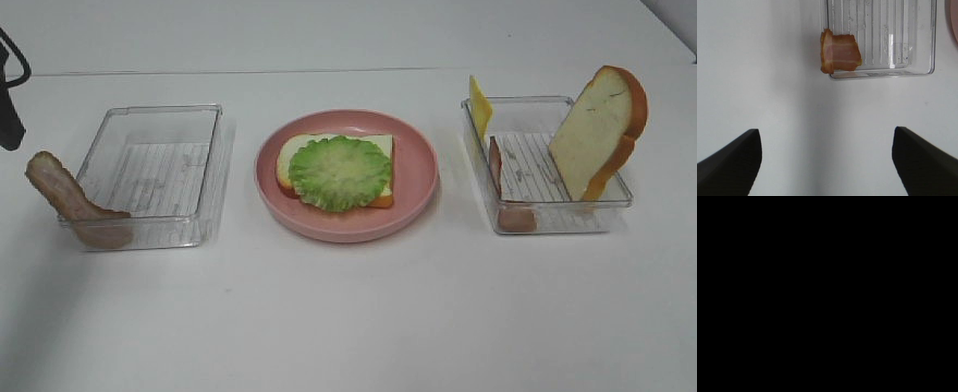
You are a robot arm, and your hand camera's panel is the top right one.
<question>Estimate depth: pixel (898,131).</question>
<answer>about 4.4 inches</answer>
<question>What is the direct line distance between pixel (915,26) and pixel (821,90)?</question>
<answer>about 6.4 inches</answer>
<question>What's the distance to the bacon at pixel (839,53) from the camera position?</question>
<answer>about 10.8 inches</answer>
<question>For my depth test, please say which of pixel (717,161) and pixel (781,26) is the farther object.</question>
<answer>pixel (781,26)</answer>
